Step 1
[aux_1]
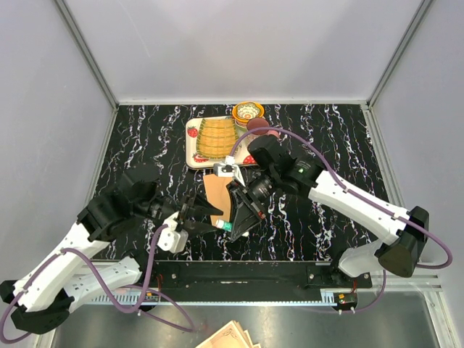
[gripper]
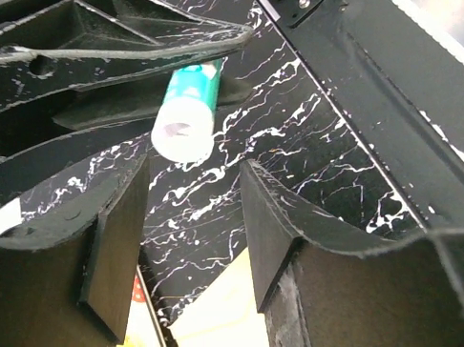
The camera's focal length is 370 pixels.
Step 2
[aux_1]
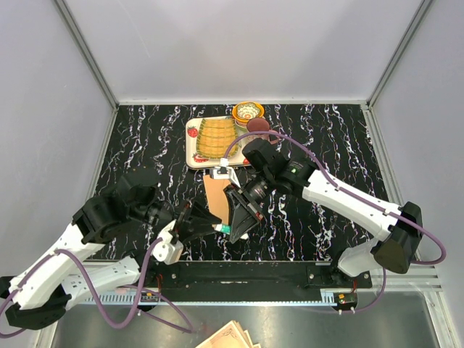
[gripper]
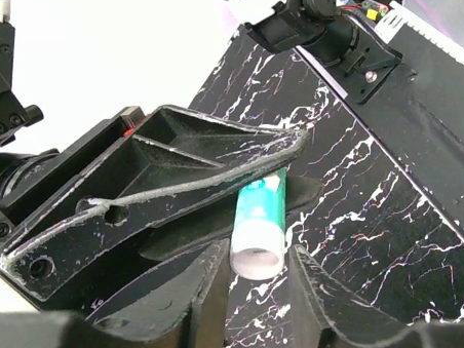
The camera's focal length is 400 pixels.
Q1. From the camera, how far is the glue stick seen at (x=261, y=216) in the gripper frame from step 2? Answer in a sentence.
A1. Looking through the camera, the glue stick seen at (x=261, y=216) in the gripper frame from step 2 is about 0.143 m away.

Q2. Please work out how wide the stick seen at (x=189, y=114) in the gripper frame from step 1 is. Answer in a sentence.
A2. The stick seen at (x=189, y=114) in the gripper frame from step 1 has a width of 0.019 m.

